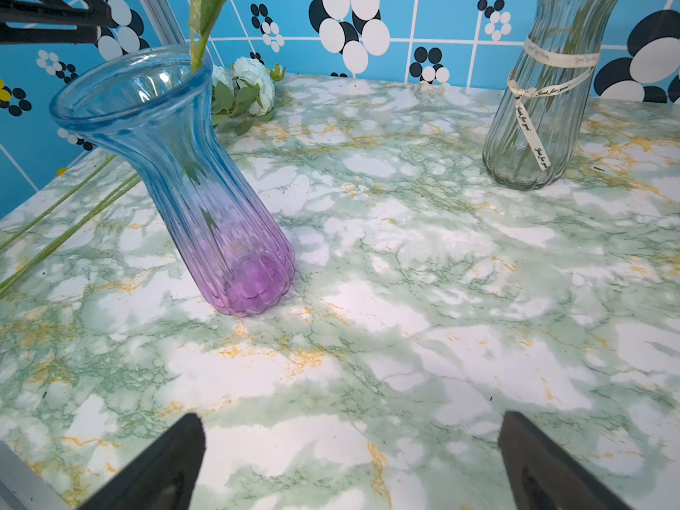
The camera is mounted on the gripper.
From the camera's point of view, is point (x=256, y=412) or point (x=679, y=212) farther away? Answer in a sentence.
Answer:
It's point (x=679, y=212).
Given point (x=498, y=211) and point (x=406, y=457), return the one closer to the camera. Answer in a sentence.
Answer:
That's point (x=406, y=457).
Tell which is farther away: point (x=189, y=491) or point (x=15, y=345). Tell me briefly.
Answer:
point (x=15, y=345)
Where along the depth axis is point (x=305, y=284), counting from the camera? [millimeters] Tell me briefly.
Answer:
About 356 mm from the camera.
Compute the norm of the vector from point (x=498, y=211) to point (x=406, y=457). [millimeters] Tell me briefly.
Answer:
About 285 mm apart.
